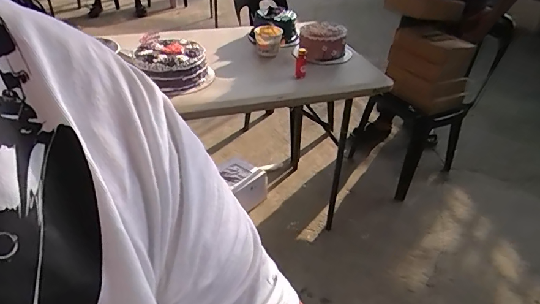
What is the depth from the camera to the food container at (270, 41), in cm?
128.2
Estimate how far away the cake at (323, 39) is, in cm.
129.8
